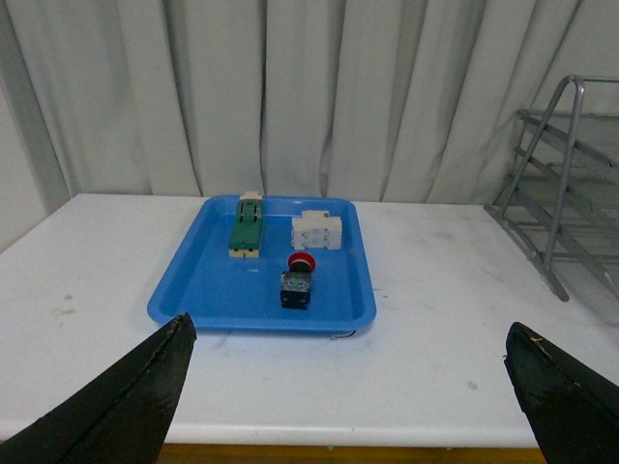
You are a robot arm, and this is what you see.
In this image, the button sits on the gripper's left.
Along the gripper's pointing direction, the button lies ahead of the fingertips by 12 inches.
